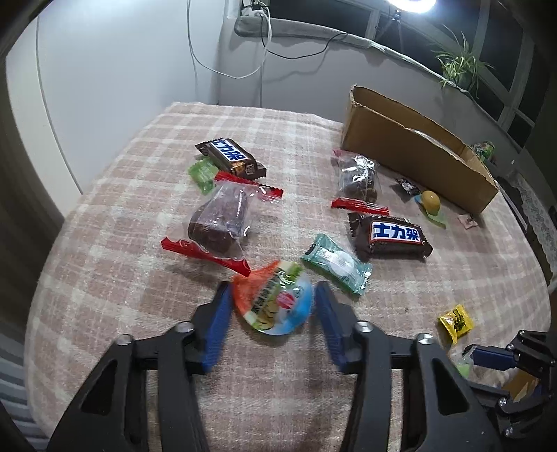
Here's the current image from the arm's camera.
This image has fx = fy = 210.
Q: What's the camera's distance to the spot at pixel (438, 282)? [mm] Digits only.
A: 144
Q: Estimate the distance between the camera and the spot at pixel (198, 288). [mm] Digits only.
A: 122
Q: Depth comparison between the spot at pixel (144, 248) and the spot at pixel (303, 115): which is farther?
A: spot at pixel (303, 115)
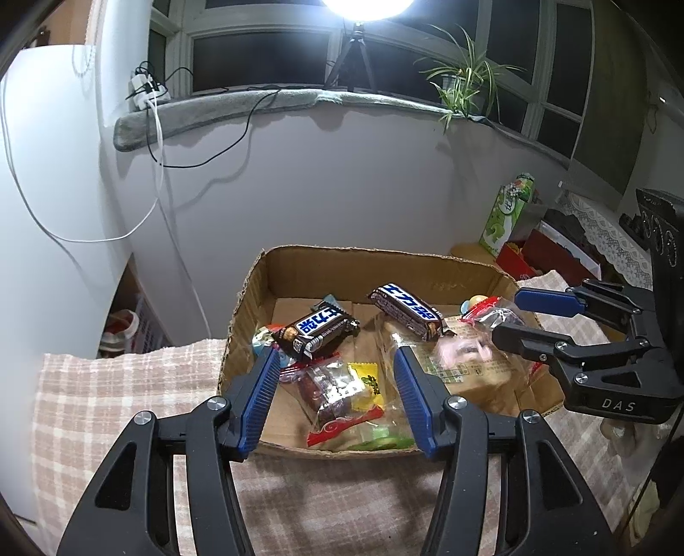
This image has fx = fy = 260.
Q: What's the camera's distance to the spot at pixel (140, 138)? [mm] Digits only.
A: 347
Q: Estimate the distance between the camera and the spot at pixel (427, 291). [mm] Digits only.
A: 271
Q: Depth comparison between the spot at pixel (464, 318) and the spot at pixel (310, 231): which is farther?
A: spot at pixel (310, 231)
